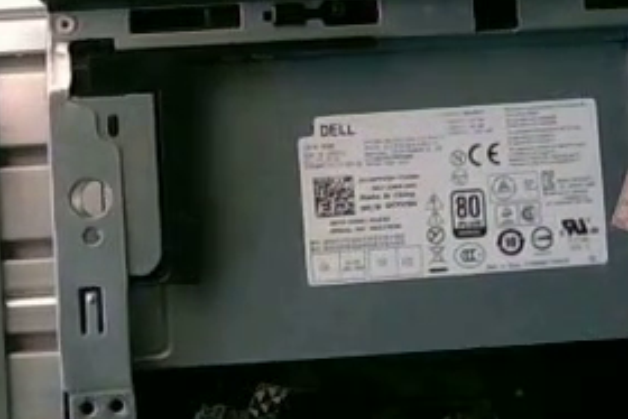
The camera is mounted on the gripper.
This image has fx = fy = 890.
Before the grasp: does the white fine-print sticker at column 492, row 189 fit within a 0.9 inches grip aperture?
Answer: No.
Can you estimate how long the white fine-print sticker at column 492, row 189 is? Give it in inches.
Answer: Maybe 3.0 inches.
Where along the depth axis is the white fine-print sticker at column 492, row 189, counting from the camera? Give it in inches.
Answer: It's 8.9 inches away.
